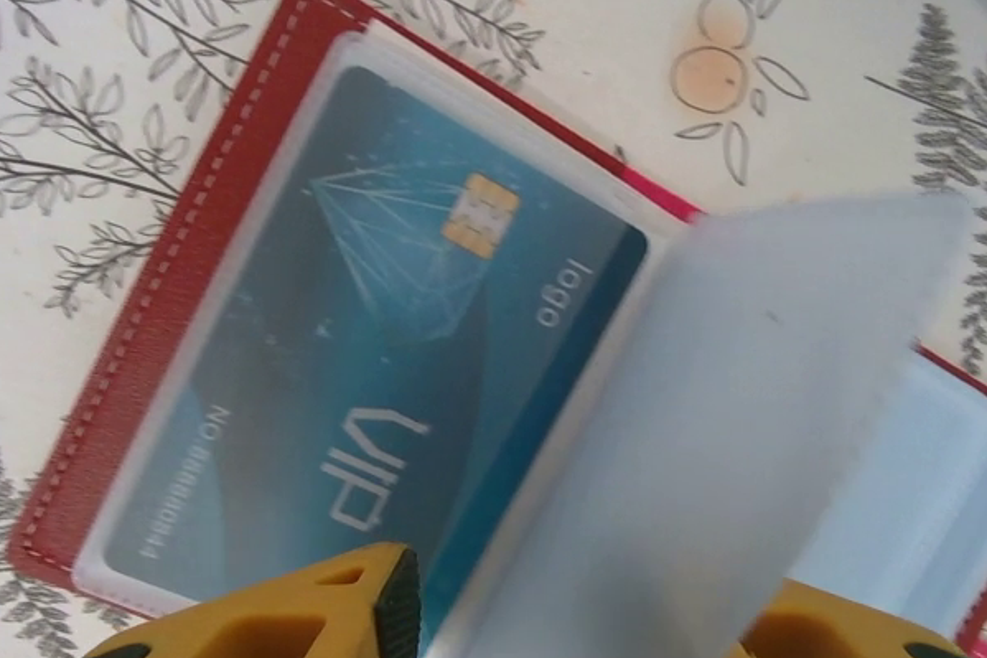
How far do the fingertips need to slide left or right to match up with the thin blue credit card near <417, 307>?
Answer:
0.018 m left
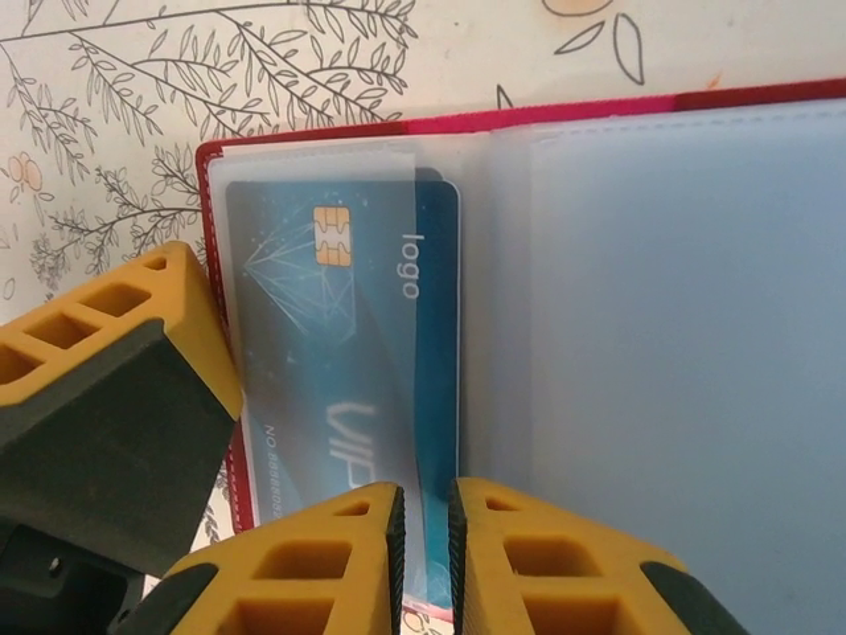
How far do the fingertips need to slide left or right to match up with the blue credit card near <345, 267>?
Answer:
0.016 m left
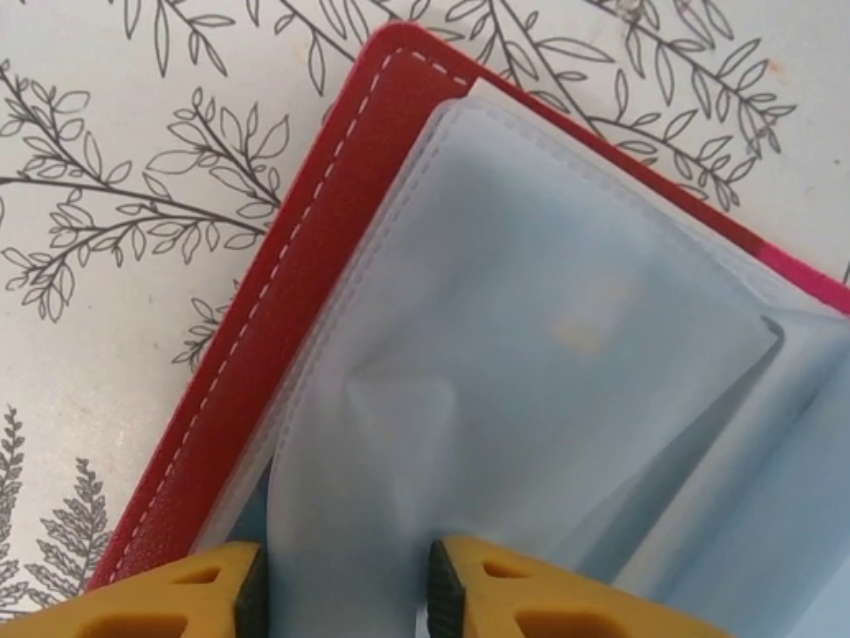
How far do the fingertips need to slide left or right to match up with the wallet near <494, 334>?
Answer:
0.019 m right
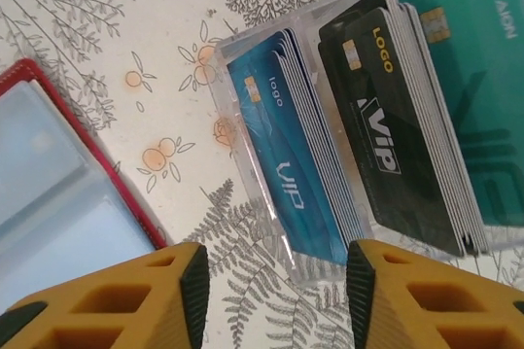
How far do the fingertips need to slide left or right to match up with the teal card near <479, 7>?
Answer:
0.063 m right
